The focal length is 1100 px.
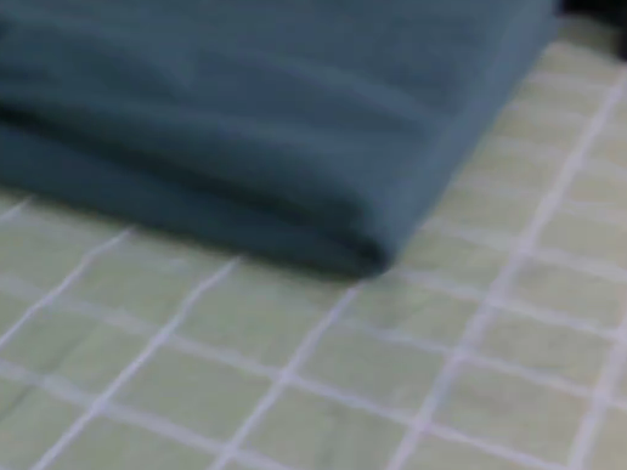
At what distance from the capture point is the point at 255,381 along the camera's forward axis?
0.360 meters

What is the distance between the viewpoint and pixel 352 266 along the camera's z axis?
405 millimetres

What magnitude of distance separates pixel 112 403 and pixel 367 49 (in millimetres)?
220

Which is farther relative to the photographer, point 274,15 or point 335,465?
point 274,15

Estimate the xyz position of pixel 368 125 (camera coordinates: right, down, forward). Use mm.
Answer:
(21, -42, 437)

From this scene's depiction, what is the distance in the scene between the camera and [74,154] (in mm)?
434

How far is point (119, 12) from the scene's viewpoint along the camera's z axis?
0.509m

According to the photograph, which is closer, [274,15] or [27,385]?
[27,385]

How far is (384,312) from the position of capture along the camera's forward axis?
0.397 m

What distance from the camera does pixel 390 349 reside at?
0.379m

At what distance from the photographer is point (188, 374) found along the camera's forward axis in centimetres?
36.0

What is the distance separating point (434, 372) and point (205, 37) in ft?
0.661

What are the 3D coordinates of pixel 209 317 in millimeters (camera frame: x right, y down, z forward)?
(-37, 29, 386)

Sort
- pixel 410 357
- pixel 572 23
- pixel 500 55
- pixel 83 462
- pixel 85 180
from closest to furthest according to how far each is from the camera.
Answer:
pixel 83 462 < pixel 410 357 < pixel 85 180 < pixel 500 55 < pixel 572 23

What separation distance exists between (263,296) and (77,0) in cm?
19.9

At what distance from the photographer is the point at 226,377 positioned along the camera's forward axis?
0.360 meters

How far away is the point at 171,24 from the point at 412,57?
0.357 feet

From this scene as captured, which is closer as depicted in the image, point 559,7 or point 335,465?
point 335,465

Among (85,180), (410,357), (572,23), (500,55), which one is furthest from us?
(572,23)

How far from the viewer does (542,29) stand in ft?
1.796

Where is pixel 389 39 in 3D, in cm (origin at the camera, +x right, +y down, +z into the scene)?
(3.3, -8.7, 50.3)

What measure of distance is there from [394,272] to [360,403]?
3.04 inches

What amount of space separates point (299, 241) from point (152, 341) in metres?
0.070
